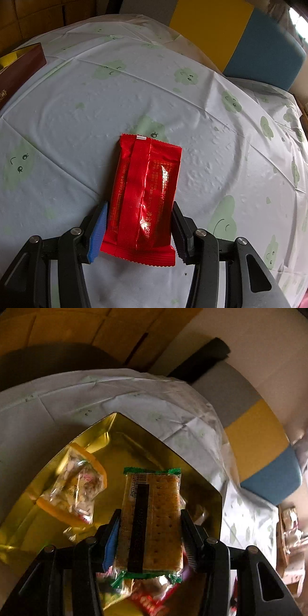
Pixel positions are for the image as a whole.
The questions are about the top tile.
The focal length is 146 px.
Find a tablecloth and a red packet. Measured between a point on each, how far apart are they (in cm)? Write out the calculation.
Tablecloth: pixel (68, 118), depth ≈ 15.1 cm
Red packet: pixel (146, 196), depth ≈ 11.2 cm
Offset in the image plane ≈ 11.9 cm
Depth offset = 15.1 − 11.2 = 3.9 cm
Straight-line distance = √(offset in the image plane² + depth offset²) = √(11.9² + 3.9²) = 12.5 cm
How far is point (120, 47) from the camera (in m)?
0.235
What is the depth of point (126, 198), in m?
0.110
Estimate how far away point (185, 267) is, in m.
0.106
